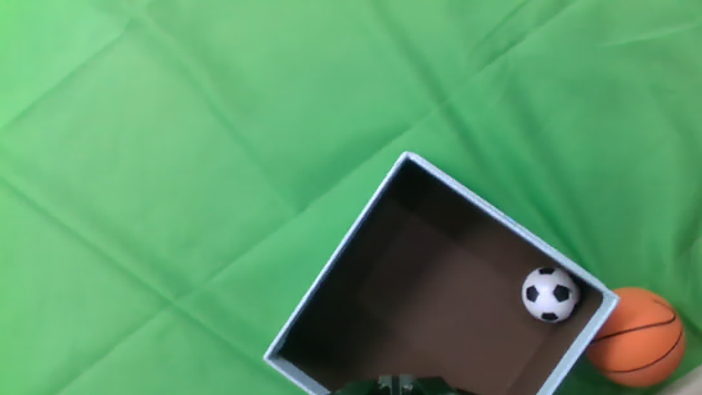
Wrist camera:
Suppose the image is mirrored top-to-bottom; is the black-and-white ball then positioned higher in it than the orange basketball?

no

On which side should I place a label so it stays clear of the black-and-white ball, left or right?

left

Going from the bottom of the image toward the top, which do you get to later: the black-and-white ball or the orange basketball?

the black-and-white ball

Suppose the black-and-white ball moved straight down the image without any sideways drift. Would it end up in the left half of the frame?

no

